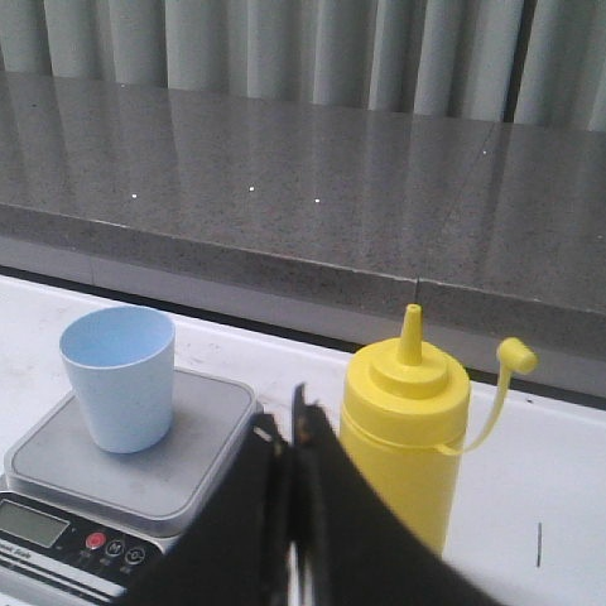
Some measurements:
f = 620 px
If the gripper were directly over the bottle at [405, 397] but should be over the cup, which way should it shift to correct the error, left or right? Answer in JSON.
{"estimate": "left"}
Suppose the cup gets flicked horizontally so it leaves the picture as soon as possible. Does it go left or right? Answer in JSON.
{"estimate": "left"}
